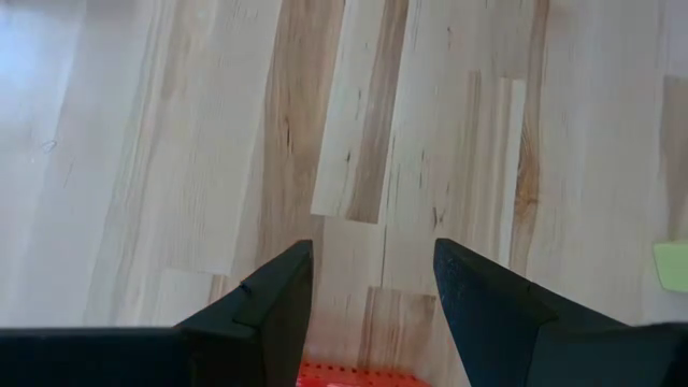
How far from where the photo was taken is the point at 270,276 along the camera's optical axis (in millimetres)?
78

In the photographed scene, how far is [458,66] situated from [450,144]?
0.056m

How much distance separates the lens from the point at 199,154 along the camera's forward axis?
0.230 meters

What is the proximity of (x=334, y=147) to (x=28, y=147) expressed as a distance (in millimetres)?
203

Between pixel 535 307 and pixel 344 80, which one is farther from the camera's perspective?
pixel 344 80

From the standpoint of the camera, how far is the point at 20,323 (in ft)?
0.711

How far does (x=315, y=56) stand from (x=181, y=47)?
93 millimetres

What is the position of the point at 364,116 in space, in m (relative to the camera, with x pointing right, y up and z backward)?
(0.012, 0.054, -0.235)

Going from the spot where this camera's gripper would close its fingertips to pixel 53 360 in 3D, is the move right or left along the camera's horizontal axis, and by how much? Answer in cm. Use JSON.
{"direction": "left", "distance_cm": 4.0}

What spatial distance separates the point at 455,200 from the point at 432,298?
0.213 ft

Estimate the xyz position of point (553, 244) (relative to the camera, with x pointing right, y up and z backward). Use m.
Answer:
(0.136, -0.031, -0.227)

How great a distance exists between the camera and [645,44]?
24.2cm

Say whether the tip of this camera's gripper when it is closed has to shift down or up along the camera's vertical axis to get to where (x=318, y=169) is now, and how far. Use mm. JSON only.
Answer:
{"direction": "up", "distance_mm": 37}

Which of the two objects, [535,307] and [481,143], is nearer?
[535,307]

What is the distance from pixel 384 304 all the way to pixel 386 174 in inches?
3.30

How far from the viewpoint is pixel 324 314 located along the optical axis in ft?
0.723

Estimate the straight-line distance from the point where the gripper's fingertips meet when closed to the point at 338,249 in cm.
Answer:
11.7

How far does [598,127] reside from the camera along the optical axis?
0.773 feet

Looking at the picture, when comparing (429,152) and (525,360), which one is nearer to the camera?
(525,360)

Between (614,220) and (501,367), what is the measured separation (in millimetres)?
217

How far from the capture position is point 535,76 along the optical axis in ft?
0.784

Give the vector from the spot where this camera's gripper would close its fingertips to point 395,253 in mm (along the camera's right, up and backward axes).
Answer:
(21, -17, -116)

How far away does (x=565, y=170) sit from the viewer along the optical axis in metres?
0.232

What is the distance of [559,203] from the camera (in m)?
0.230

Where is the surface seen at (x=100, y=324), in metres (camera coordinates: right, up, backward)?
(-0.155, -0.080, -0.218)
